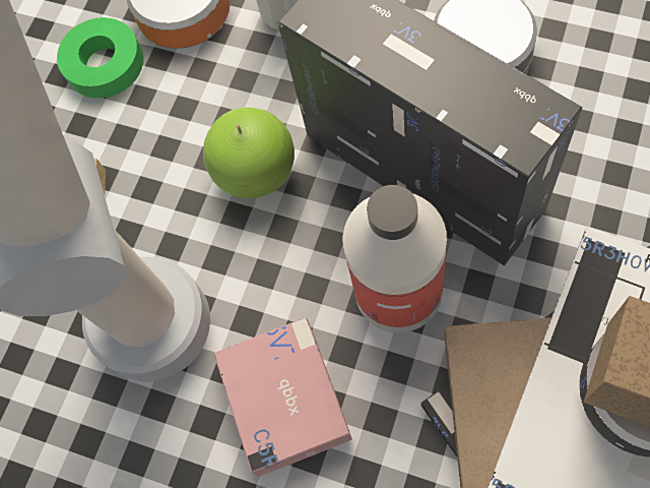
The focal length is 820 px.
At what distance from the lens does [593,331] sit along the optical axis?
547 millimetres

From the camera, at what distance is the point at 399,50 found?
0.519 m

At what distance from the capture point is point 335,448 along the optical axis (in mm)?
584

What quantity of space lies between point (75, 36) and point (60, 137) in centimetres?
37.9

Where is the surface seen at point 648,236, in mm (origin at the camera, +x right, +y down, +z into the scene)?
(247, -6, 616)

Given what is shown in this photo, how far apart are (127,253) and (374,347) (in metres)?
0.200

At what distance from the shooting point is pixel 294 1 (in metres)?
0.679

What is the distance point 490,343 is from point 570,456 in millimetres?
91

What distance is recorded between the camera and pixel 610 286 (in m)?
0.557

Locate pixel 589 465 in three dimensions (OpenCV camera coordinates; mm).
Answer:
(169, 141, 516)

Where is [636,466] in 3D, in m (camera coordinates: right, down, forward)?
(0.198, 0.141, 0.513)

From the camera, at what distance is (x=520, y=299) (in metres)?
0.609

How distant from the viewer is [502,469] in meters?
0.521

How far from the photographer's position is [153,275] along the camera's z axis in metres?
0.567

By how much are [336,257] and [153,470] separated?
0.205 m

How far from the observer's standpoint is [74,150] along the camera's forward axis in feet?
1.482
